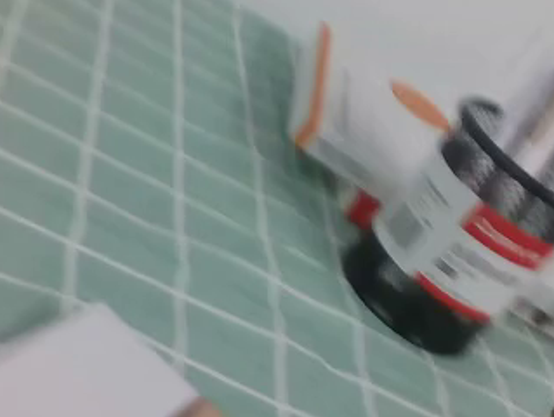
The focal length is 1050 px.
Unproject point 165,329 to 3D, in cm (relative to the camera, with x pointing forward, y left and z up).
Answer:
(41.1, 4.4, -4.8)

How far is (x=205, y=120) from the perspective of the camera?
60.7cm

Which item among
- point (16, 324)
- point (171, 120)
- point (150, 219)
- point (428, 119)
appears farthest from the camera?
point (428, 119)

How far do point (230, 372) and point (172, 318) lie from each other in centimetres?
3.2

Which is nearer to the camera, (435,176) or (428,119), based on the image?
(435,176)

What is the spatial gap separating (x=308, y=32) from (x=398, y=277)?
329 millimetres

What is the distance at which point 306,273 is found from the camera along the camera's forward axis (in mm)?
526

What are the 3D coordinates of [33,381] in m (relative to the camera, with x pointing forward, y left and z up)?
(0.319, 0.075, -0.053)

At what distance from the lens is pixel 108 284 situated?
413mm

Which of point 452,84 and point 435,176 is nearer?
point 435,176

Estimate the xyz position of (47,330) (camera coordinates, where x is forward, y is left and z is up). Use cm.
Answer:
(34.3, 7.6, -4.0)

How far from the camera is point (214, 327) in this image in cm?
43.4

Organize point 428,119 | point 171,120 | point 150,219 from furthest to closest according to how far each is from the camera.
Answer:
point 428,119
point 171,120
point 150,219

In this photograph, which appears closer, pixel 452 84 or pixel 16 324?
pixel 16 324

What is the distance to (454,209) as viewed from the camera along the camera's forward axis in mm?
519

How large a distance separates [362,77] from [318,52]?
36 mm

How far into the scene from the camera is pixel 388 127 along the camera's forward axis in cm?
67.4

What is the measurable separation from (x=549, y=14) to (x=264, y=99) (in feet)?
0.834

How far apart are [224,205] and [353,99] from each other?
0.572ft

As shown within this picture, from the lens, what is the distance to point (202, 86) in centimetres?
64.6

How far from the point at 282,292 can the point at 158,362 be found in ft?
0.465

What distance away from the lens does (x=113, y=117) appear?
53.7cm

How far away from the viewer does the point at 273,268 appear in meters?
0.510
